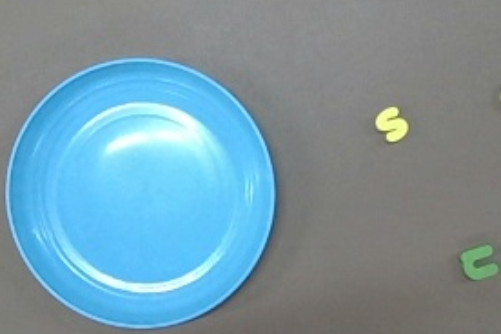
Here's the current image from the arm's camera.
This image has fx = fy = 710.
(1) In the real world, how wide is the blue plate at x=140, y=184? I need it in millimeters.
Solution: The blue plate at x=140, y=184: about 197 millimetres.
